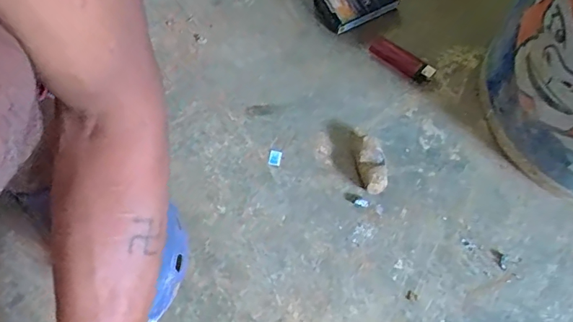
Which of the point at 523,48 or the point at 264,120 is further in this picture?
the point at 264,120

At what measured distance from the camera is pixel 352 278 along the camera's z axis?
0.442 meters

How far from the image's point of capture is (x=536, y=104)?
421 millimetres

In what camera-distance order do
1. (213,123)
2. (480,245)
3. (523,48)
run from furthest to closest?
(213,123) → (480,245) → (523,48)

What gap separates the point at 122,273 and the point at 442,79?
40.7cm

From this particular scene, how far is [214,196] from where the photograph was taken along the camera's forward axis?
47.2 centimetres

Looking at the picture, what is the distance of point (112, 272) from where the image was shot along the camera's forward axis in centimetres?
28.6

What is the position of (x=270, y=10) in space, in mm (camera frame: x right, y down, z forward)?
(-19, -186, 564)

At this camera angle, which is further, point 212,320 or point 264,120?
point 264,120

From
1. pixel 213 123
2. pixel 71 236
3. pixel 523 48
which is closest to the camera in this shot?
pixel 71 236

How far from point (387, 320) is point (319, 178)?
15.3 cm

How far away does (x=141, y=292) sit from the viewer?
30.3 centimetres

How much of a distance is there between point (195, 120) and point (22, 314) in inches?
9.91

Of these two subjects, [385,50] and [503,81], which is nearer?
[503,81]

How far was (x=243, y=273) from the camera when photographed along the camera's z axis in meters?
0.443

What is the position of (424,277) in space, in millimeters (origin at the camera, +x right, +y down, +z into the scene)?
(134, 113, 442)

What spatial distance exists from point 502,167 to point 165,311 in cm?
36.9

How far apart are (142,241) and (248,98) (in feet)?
0.841

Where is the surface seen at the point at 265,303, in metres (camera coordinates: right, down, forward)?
(-0.020, 0.135, 0.431)

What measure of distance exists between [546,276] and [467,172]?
12.4cm

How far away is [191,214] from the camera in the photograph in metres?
0.465

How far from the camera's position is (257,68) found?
20.98 inches

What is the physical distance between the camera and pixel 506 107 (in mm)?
460
